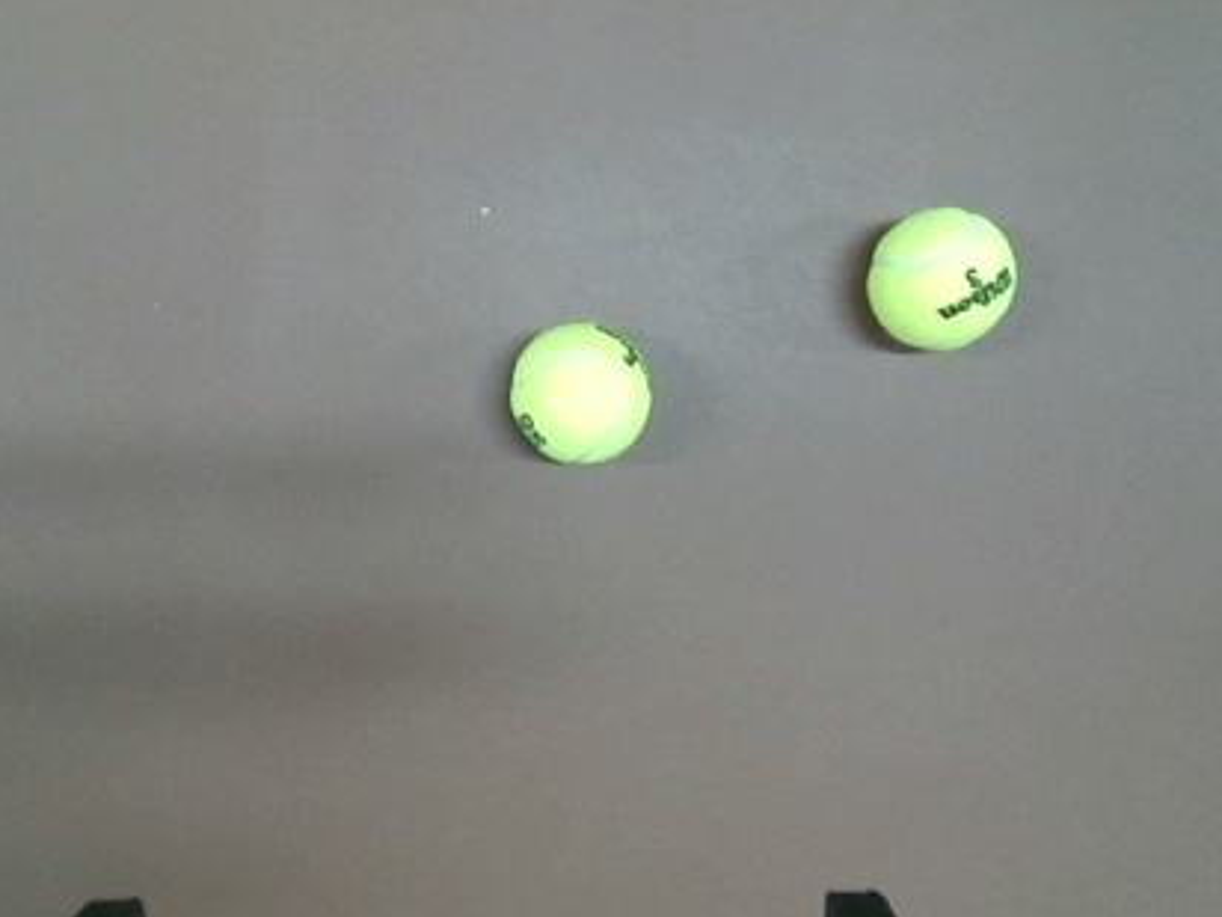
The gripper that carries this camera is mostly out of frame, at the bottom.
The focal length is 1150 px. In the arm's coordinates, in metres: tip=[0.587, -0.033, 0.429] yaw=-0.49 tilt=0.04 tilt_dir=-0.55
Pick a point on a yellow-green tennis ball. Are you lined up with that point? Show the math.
Yellow-green tennis ball: pixel (944, 277)
Going straight down, the gripper lands at: (501, 514)
Error right in the image ≈ 0.210 m
Error up in the image ≈ 0.114 m
Image right, in the arm's axes = (cos(yaw), sin(yaw)) = (cos(-0.49), sin(-0.49)) = (0.882, -0.471)
Image up, in the arm's axes = (-sin(yaw), cos(yaw)) = (0.471, 0.882)
Move = error right × image right + error up × image up = 0.210 × (0.882, -0.471) + 0.114 × (0.471, 0.882) = (0.239, 0.002) m
Goal = tip + move = (0.587, -0.033) + (0.239, 0.002) = (0.826, -0.031) m
Length of the move = √(0.239² + 0.002²) = 0.239 m
Lined up (within 0.02 m)? 0.239 ≥ 0.02, so no
